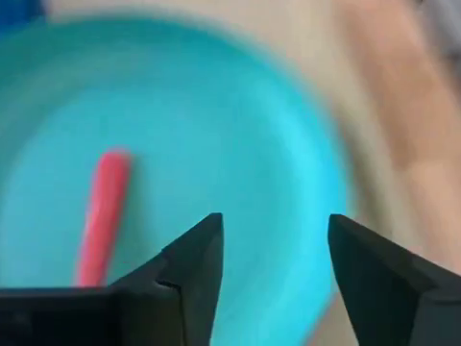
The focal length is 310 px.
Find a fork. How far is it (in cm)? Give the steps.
Pixel: (99, 231)
Opposite edges: (86, 216), (119, 221)
Apparent size = sqrt((119 - 86)^2 + (221 - 216)^2) = 33 px
True size: about 2.0 cm
Depth = focal length * true size / apparent size = 310 * 2.0 / 33 = 18.8 cm
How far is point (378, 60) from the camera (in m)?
0.302
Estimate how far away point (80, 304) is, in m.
0.035
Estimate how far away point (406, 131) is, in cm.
27.1
